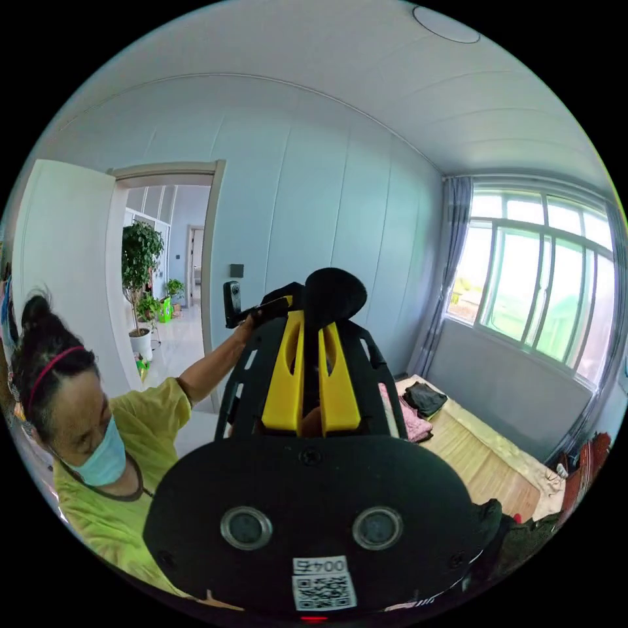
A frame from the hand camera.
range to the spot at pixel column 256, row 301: 1.25m
